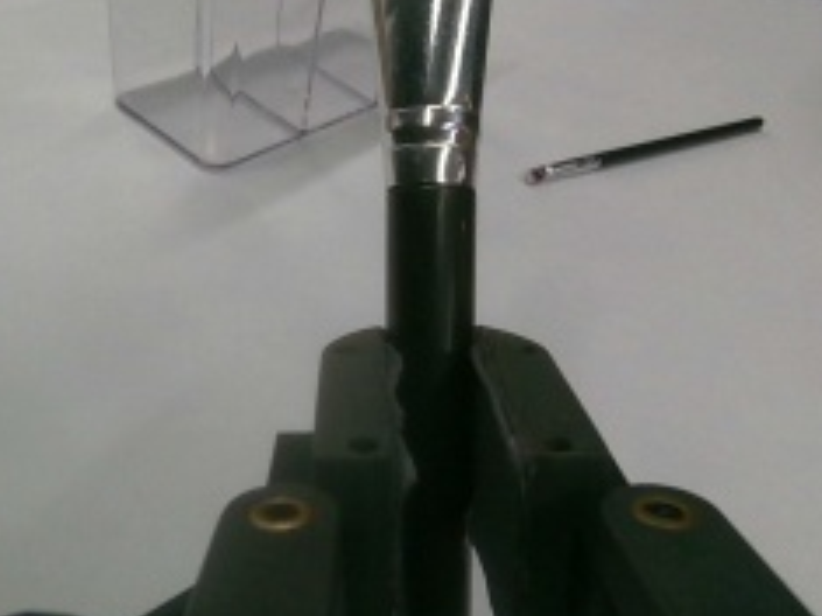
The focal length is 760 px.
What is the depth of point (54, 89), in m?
0.274
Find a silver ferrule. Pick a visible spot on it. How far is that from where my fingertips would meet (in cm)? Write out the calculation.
Where the fingertips would meet: pixel (422, 397), depth ≈ 11.4 cm
Silver ferrule: pixel (431, 68), depth ≈ 8.3 cm
Forward = object depth − fingertip depth = 8.3 − 11.4 = -3.1 cm
Right of the fingertips ≈ -0.1 cm
Down from the fingertips ≈ -3.8 cm
Distance = √(forward² + right² + down²) = √((-3.1)² + (-0.1)² + (-3.8)²) = 4.9 cm
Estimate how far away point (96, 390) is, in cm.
18.6
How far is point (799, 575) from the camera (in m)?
0.184
